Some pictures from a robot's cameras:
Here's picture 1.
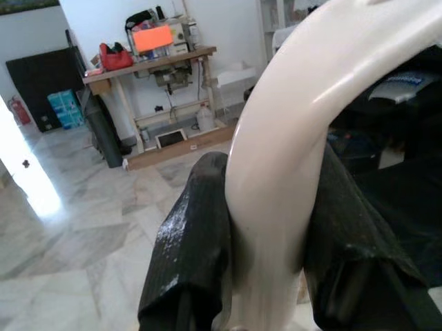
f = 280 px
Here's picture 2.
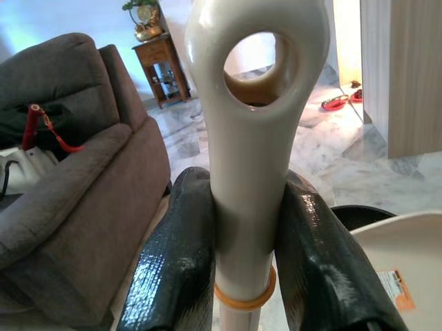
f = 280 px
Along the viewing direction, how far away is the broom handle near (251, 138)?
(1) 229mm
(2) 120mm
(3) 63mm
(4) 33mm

3

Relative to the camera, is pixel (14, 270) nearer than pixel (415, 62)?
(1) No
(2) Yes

2

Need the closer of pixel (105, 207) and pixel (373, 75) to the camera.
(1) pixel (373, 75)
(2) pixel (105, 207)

2

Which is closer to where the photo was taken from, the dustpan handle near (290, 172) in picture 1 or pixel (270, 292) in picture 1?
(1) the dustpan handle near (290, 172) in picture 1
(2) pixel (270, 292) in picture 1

1

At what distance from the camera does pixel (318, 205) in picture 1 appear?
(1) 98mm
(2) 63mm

2

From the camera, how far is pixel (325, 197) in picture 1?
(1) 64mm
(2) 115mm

1

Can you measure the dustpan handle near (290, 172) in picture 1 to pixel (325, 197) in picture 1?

13mm

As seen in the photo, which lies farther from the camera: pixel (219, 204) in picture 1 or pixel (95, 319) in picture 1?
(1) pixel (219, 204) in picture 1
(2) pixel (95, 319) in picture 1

2

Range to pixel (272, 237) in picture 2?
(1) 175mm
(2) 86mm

2

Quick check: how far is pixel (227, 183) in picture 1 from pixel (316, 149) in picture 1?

21mm

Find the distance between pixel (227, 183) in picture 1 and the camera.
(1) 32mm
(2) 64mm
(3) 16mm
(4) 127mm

2

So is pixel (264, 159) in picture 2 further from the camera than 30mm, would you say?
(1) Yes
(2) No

1

